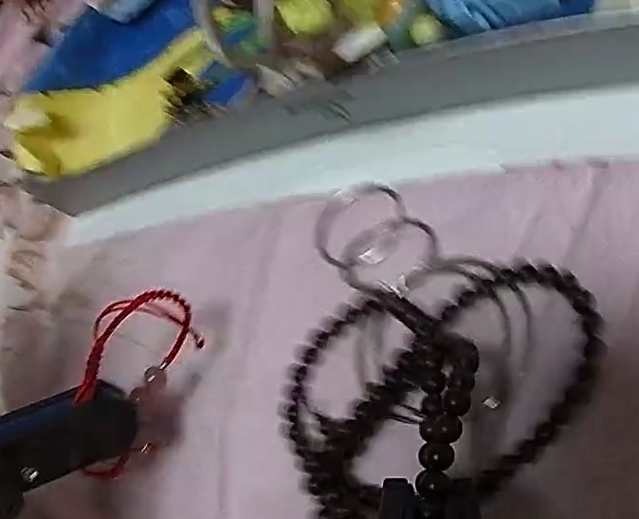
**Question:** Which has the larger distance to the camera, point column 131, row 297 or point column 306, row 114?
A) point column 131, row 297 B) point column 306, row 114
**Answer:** A) point column 131, row 297

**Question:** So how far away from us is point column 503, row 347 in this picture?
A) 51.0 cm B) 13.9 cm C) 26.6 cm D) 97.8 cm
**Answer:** B) 13.9 cm

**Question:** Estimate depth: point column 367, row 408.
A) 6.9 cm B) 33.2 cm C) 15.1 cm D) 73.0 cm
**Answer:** C) 15.1 cm

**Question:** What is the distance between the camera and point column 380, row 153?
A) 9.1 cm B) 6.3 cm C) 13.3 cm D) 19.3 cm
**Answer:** D) 19.3 cm

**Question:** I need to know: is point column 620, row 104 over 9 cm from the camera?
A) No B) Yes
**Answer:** B) Yes

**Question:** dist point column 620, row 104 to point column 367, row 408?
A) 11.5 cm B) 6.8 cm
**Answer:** A) 11.5 cm

